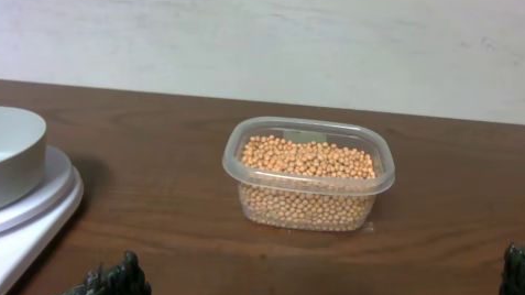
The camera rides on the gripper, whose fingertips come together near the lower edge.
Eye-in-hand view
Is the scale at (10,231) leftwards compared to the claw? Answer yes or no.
Yes.

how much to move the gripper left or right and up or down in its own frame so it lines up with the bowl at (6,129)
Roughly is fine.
Left by 0.28 m, down by 0.03 m.

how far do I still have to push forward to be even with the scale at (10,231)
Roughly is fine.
0.16 m.

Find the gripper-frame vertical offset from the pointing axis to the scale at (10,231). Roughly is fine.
Down by 0.09 m.

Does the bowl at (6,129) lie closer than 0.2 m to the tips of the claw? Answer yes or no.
No.

